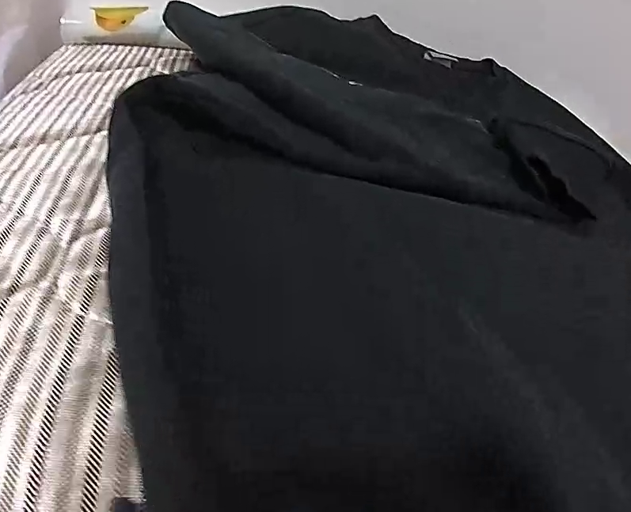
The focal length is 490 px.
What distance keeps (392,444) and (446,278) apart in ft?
0.318

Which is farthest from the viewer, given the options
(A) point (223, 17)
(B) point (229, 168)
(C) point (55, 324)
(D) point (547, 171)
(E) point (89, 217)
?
(A) point (223, 17)

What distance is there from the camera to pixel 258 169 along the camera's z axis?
0.255 metres

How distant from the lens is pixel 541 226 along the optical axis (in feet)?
0.941

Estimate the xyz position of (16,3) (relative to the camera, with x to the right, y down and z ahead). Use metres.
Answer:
(-0.271, -0.282, 0.383)

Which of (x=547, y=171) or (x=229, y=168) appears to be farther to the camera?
(x=547, y=171)

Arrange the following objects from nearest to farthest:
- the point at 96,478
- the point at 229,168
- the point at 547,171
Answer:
the point at 96,478 → the point at 229,168 → the point at 547,171

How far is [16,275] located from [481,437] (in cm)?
18.5

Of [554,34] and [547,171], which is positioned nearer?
[547,171]

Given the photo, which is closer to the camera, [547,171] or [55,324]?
[55,324]

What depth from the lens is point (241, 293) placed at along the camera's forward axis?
18.3 cm

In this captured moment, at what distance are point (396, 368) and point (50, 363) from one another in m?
0.120

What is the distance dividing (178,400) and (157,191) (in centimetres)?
11.6

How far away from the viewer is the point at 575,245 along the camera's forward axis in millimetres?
283

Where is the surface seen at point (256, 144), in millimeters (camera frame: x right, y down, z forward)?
(-30, -64, 272)

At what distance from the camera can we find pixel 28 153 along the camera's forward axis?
0.795 feet

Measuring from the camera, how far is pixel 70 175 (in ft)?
0.754

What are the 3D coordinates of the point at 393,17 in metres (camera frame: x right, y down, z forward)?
(0.101, -0.280, 0.516)

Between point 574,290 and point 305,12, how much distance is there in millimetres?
381

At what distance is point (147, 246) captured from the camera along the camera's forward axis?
17.6 centimetres

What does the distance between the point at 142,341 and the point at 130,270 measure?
0.109 feet

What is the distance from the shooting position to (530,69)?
554 millimetres

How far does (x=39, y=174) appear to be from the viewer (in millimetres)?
225
